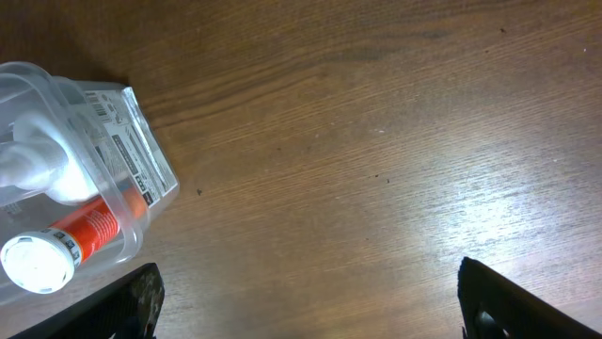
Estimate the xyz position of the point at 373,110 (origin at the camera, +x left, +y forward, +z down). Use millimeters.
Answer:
(-65, 260, -49)

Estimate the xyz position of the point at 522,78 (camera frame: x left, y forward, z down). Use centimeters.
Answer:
(-18.3, 24.6, -7.3)

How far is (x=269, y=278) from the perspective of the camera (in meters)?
0.314

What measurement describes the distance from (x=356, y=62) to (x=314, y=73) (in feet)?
0.117

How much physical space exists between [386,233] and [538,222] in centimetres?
14.0

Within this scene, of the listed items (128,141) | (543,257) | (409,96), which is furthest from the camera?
(543,257)

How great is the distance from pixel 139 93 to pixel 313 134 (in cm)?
15.7

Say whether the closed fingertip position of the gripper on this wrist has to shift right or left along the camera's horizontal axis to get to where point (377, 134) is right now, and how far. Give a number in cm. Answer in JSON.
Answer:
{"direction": "right", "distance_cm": 6.9}

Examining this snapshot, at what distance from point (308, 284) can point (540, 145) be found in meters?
0.249

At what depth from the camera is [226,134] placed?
0.273 m

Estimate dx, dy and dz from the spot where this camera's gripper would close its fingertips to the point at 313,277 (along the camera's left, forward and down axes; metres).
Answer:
(-0.016, 0.216, 0.076)

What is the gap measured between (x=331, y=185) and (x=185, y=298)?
0.202 metres

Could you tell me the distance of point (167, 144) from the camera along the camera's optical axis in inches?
10.98

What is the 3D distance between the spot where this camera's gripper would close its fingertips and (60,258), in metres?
0.136

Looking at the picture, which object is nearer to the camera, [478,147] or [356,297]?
[478,147]

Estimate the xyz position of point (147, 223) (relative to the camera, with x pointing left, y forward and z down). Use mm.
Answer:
(112, 225, 41)

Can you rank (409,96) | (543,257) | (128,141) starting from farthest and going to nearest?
(543,257) > (409,96) > (128,141)

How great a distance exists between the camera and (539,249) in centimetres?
28.8

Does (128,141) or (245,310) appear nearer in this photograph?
(128,141)

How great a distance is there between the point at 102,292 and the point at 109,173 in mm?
144

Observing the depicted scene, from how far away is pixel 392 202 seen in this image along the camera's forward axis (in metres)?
0.283

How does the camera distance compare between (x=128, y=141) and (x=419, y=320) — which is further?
(x=419, y=320)

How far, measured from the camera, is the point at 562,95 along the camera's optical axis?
248 millimetres

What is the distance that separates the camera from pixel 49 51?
0.261m

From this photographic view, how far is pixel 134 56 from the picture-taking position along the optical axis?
0.258m

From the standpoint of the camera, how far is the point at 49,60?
10.37 inches

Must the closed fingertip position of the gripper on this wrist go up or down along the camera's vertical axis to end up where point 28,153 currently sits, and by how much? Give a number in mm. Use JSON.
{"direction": "up", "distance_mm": 43}
